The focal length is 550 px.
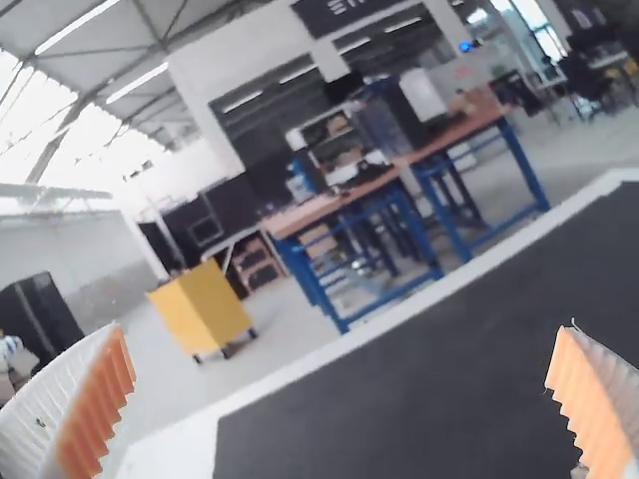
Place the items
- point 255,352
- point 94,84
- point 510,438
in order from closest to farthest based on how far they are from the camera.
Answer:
point 510,438, point 255,352, point 94,84

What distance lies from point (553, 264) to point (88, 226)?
7.385 metres

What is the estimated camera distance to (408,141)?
2.705 meters

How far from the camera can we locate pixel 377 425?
67.9 cm

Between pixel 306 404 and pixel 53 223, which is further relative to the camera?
pixel 53 223

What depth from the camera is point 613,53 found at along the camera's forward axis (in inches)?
207.79

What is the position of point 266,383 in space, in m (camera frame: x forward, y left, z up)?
(1.083, 0.159, -0.272)

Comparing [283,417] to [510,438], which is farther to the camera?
[283,417]

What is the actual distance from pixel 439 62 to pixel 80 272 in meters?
5.441

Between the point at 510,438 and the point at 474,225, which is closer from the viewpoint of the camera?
the point at 510,438

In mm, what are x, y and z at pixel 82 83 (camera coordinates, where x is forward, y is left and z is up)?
(5684, 3177, 2015)

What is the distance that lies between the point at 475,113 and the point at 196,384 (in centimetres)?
296.5

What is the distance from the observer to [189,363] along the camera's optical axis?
16.520 ft

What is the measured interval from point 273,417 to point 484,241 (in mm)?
3357

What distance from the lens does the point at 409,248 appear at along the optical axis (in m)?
4.578

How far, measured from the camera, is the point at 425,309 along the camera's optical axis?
1027 millimetres

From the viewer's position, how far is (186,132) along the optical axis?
6900 millimetres

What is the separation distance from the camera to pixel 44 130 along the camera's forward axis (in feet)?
20.041

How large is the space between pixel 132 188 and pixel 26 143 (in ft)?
5.711

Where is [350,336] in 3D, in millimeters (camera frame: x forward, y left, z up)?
(1099, -13, -175)

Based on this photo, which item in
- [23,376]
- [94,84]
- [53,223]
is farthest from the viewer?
[53,223]

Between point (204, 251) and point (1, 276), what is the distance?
9.532 feet

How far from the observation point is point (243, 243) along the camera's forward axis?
6.610 meters
